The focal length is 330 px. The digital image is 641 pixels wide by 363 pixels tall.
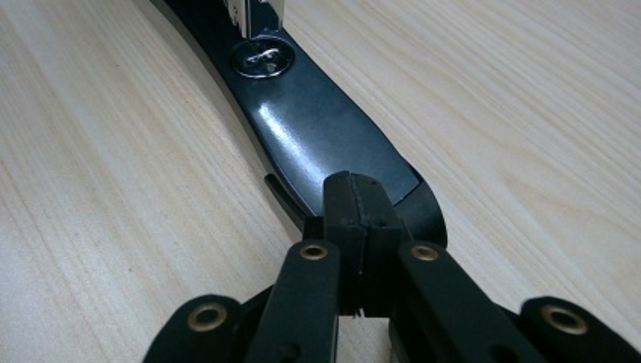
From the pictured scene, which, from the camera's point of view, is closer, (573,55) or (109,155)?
(109,155)

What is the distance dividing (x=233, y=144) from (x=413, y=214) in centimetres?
7.8

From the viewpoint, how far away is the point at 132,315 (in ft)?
0.344

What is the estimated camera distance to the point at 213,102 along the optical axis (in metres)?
0.147

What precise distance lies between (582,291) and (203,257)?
14.8 centimetres

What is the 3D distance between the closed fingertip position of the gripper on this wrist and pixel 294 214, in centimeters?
2.1

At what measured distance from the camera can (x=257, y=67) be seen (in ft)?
0.458

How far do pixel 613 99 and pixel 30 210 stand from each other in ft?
0.936

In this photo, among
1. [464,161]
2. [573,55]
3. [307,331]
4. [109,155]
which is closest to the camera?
[307,331]

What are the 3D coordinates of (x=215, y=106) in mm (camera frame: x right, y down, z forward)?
(-47, -33, 146)

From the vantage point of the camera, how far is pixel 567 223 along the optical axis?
0.473ft

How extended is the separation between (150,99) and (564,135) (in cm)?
20.3

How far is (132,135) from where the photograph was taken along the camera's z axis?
134mm

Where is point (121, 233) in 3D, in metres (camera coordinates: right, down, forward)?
(-0.070, 0.019, 0.116)

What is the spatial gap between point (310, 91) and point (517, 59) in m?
0.136

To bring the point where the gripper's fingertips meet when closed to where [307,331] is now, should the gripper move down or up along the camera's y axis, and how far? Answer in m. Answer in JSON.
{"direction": "down", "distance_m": 0.016}

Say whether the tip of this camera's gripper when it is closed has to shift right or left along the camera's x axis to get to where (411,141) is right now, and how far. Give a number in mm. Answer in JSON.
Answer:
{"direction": "right", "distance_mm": 34}

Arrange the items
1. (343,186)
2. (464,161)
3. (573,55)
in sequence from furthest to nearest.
(573,55)
(464,161)
(343,186)

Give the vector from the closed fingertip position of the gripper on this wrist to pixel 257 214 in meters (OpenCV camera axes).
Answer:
(-0.033, 0.006, 0.014)

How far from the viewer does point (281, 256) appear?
0.120m

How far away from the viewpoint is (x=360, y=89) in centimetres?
16.3

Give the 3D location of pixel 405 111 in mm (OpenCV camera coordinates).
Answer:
(42, -34, 161)

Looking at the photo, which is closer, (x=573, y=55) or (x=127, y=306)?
(x=127, y=306)

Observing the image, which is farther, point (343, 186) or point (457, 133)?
point (457, 133)

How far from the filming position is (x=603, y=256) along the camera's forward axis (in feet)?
0.456

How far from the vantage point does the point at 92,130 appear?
13.3 centimetres

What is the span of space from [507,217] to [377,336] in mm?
78
